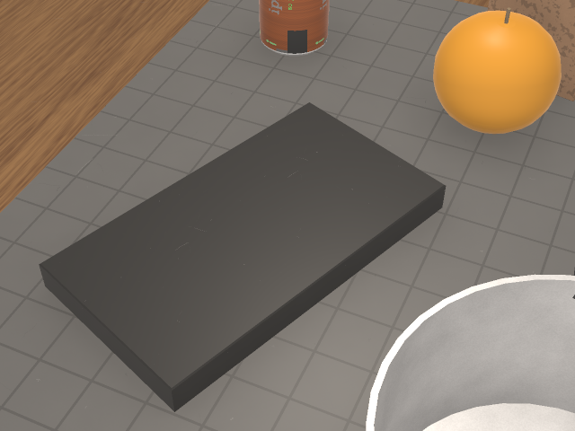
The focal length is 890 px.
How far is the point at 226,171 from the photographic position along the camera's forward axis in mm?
551

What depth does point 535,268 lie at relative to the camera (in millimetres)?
520

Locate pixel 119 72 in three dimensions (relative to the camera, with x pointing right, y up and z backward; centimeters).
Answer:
(-38.2, 32.7, -202.6)

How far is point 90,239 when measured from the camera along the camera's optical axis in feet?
1.670

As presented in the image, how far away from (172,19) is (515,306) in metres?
1.905

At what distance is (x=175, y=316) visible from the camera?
46.8 cm

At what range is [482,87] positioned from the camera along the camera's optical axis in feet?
1.839

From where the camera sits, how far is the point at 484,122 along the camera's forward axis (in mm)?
577

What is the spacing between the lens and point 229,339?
0.457 m

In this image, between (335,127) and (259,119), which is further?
(259,119)

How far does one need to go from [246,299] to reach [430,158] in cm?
18.4

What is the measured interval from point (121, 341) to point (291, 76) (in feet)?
0.907

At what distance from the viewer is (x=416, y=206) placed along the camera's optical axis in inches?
20.83

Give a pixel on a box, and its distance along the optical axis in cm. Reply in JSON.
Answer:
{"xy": [239, 249], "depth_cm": 50.3}

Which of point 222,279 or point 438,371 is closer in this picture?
point 438,371

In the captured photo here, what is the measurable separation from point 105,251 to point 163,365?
0.289 feet

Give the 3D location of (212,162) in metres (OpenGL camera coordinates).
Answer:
(-0.047, 0.034, -0.558)

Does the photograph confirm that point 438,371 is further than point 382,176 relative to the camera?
No
